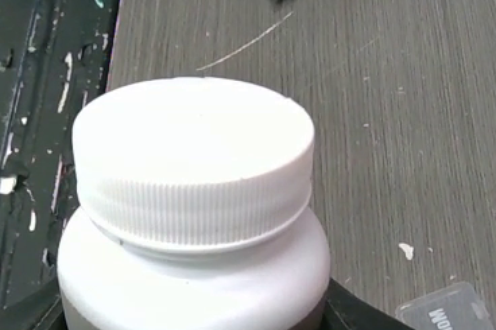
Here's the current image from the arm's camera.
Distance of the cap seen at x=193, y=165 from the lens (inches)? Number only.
3.1
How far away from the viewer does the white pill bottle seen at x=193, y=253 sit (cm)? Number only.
8.2
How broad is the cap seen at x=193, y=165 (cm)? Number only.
3.8
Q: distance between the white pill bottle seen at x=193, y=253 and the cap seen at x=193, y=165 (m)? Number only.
0.014
